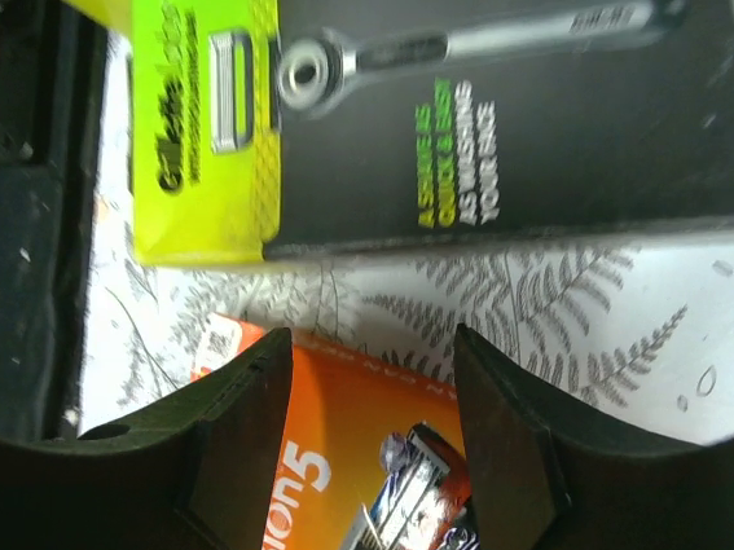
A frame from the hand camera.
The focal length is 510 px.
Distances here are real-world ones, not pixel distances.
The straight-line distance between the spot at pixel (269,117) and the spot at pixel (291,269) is 6.8 cm.
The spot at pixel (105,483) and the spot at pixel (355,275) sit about 13.9 cm from each other.
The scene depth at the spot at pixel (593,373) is 15.8 cm.
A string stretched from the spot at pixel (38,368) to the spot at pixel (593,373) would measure 24.0 cm.
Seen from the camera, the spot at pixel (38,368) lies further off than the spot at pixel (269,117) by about 9.9 cm.
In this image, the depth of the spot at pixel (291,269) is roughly 19.3 cm.
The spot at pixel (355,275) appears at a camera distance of 18.5 cm.
